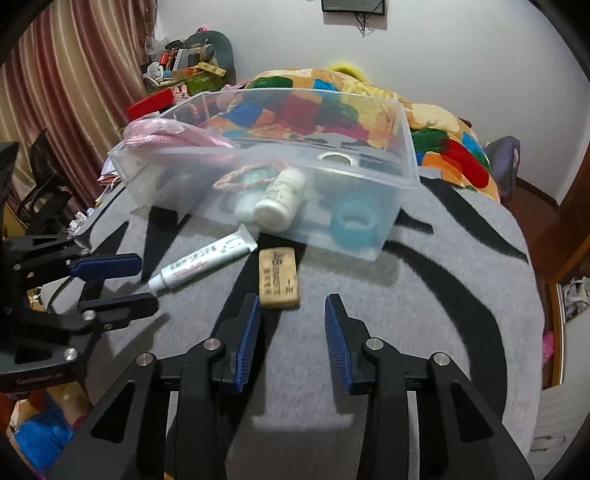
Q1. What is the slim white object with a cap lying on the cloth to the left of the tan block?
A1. A squeeze tube

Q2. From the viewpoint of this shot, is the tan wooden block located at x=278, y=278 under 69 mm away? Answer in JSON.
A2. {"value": false}

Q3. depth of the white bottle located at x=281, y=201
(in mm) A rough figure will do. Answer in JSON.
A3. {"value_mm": 141}

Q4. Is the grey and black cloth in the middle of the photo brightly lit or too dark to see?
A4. Brightly lit

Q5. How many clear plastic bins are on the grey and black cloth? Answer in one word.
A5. One

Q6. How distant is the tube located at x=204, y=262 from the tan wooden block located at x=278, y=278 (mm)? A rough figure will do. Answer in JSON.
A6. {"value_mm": 55}

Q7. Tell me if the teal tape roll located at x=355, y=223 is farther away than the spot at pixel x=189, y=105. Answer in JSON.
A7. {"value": false}

